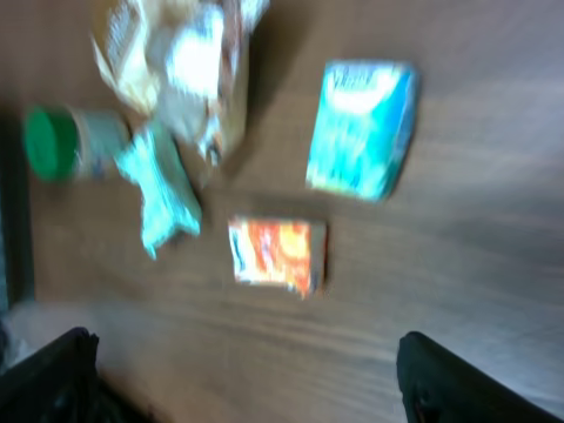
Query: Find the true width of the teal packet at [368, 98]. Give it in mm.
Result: about 56 millimeters
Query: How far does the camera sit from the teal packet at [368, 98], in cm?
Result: about 21.4 centimeters
